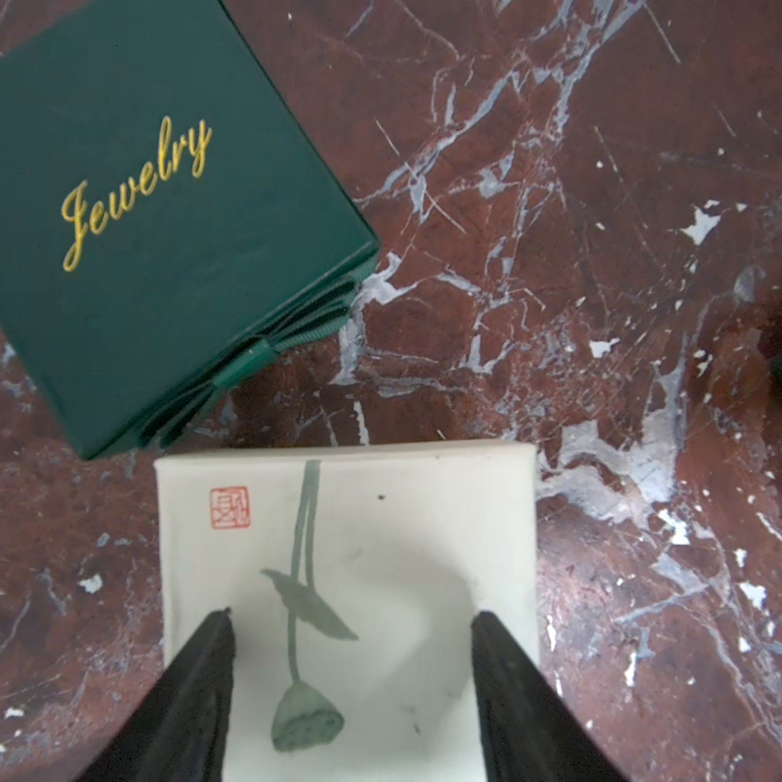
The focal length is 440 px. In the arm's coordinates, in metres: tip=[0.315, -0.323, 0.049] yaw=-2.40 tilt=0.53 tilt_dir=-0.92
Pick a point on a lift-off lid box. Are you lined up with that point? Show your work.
Lift-off lid box: at (378, 528)
Going straight down, the gripper lands at: (357, 631)
Error right in the picture ≈ 0.005 m
Error up in the picture ≈ 0.021 m
Picture right, in the arm's axes = (cos(yaw), sin(yaw)) = (cos(-2.40), sin(-2.40)) = (-0.737, -0.675)
Picture up, in the arm's axes = (-sin(yaw), cos(yaw)) = (0.675, -0.737)
Move = error right * picture right + error up * picture up = 0.005 * (-0.737, -0.675) + 0.021 * (0.675, -0.737) = (0.010, -0.019) m
New position = tip + move = (0.315, -0.323) + (0.010, -0.019) = (0.325, -0.342) m
Distance to move = sqrt(0.010^2 + (-0.019)^2) = 0.021 m
Lined up (within 0.02 m)? 0.021 >= 0.02, so no
